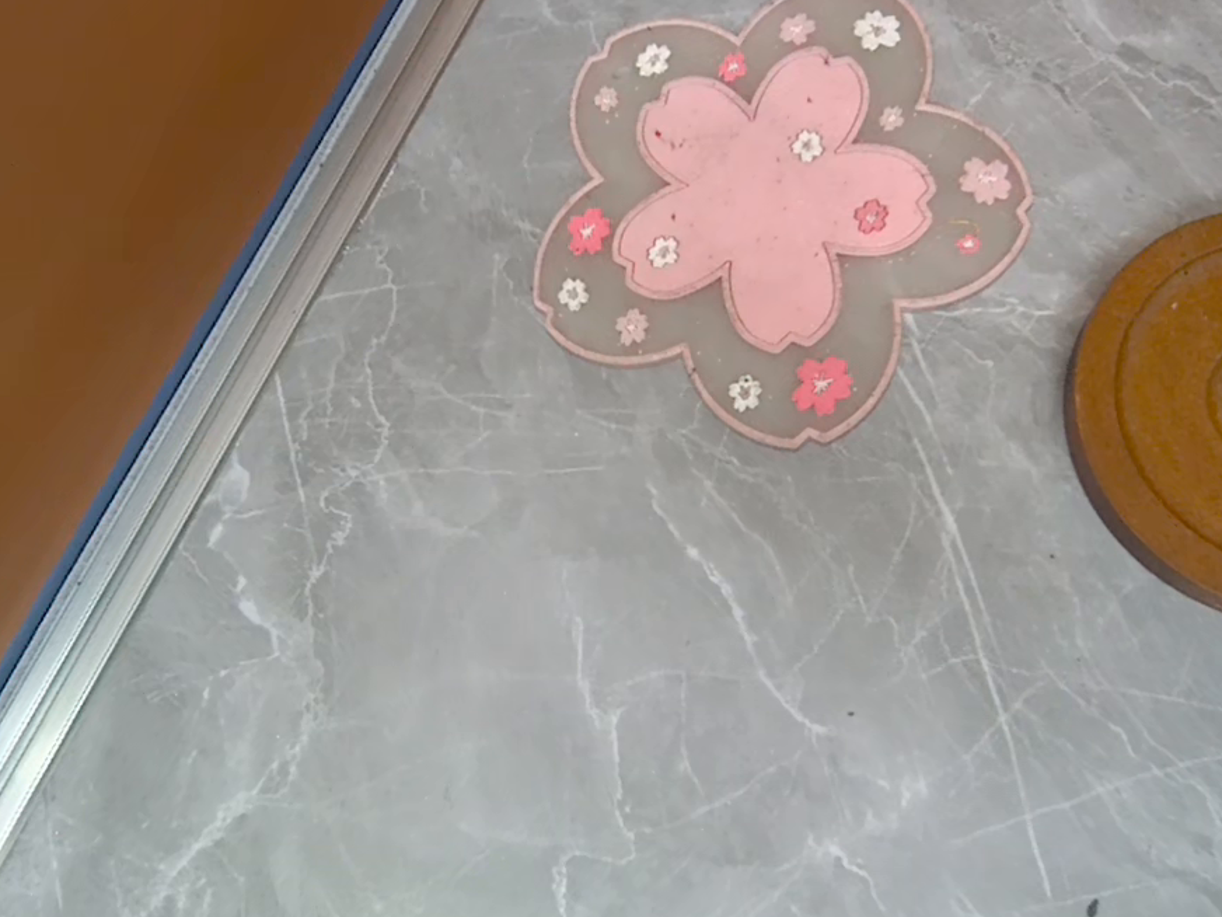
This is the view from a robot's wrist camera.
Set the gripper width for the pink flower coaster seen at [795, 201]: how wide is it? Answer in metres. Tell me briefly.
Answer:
I'd say 0.146 m.
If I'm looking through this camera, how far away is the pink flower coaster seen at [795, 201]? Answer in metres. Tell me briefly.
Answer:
It's about 0.301 m away.
